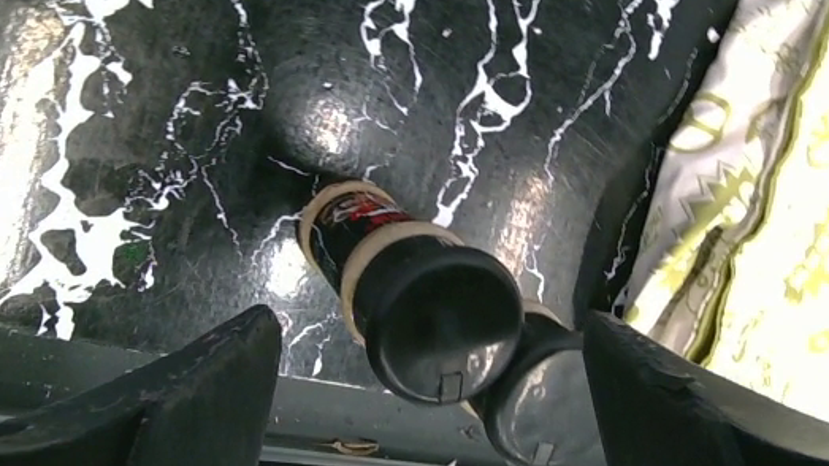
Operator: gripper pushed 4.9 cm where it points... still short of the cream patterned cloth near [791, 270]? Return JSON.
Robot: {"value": true}
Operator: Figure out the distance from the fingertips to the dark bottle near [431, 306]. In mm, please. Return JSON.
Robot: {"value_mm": 8}
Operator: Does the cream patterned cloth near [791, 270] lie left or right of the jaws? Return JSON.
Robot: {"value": "right"}
